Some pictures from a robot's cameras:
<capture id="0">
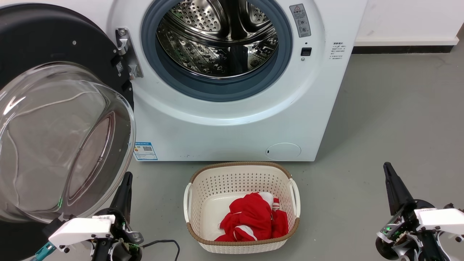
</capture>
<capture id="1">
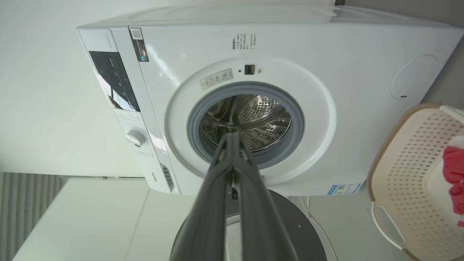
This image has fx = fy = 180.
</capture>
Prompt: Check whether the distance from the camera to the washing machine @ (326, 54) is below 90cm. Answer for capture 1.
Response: Yep.

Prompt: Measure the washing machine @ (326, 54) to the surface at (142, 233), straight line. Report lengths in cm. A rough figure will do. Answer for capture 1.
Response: 146cm.

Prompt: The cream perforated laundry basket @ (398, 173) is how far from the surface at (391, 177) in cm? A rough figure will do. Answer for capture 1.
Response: 2cm.

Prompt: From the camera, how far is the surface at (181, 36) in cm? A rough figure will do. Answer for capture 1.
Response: 36cm.

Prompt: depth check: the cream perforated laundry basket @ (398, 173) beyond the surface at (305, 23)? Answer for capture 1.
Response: Yep.

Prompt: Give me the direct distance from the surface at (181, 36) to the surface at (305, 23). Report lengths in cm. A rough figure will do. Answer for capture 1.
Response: 24cm.

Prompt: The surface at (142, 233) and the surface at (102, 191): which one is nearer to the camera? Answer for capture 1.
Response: The surface at (142, 233).

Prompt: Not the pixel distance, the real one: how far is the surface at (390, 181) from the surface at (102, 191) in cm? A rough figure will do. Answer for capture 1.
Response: 191cm.

